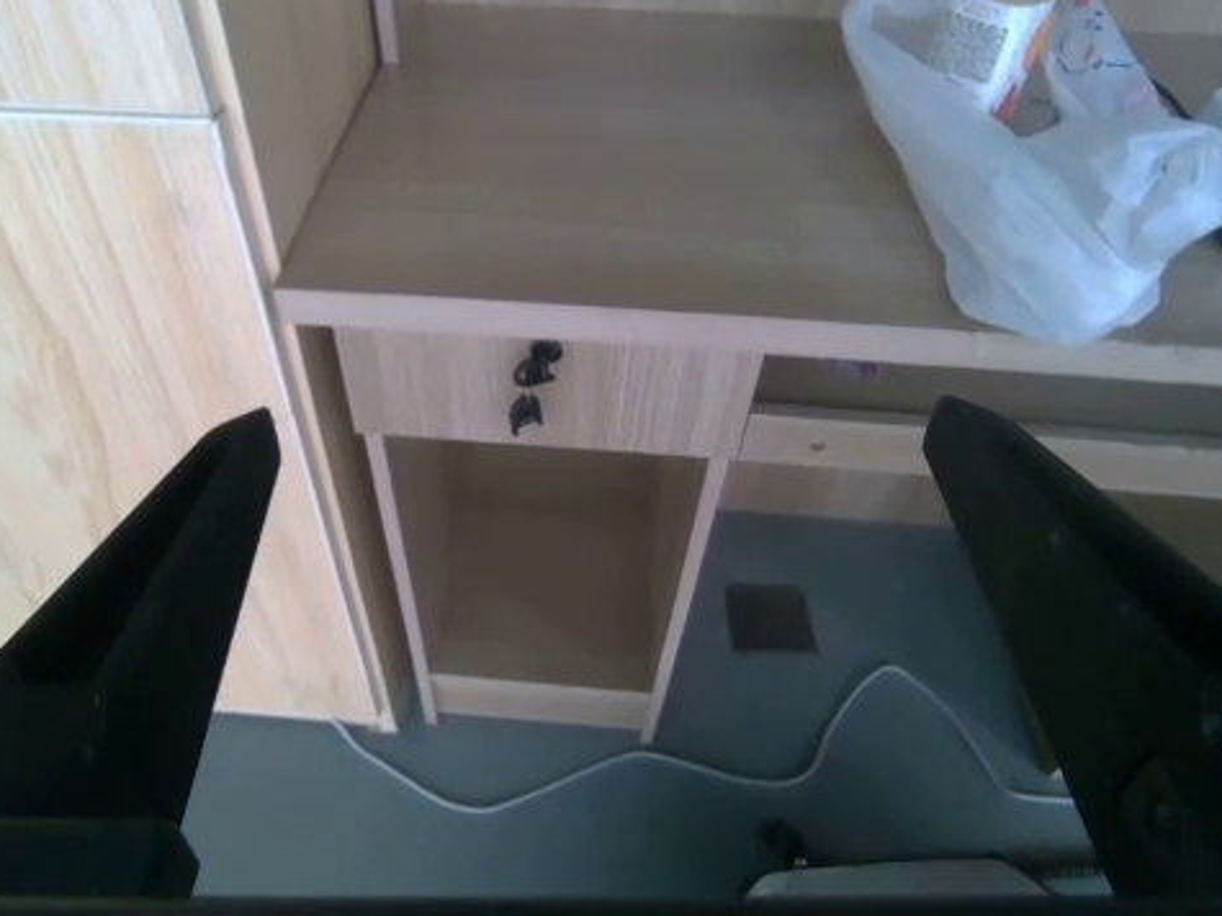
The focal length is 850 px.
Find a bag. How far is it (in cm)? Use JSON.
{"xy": [1066, 209], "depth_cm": 42.7}
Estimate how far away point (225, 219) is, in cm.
45.8
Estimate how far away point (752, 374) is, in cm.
52.8
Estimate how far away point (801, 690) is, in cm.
100.1
